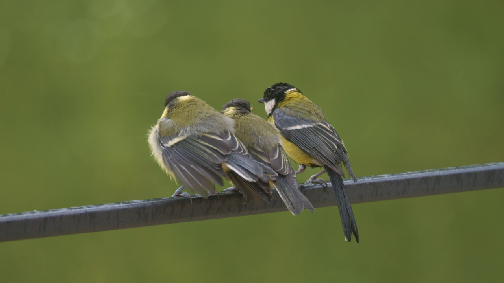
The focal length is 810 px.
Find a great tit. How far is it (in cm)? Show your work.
Location: (312, 143)
Edges: (275, 84), (357, 241)
Size in pixels = √((357 − 275)² + (241 − 84)²) = 177 px
Real size ≈ 12.8 cm
Depth = focal length × real size / size in pixels = 810 × 12.8 / 177 = 58.6 cm
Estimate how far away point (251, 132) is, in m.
0.517
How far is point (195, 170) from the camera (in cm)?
46.6
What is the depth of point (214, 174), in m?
0.461
